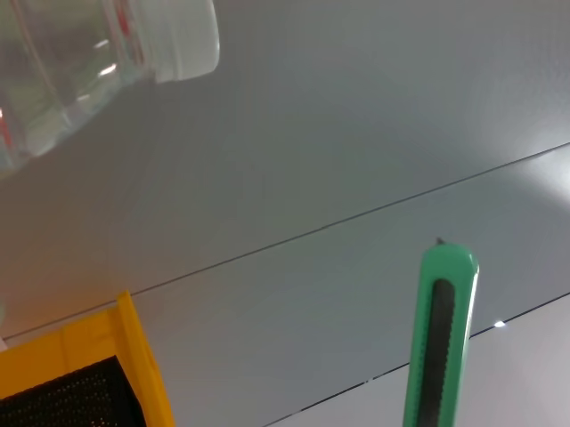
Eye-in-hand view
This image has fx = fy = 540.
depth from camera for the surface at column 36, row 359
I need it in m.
0.445
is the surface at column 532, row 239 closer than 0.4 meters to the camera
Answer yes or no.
No.
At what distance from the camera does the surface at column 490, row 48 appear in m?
0.512
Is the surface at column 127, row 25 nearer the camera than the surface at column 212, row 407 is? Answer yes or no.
Yes.
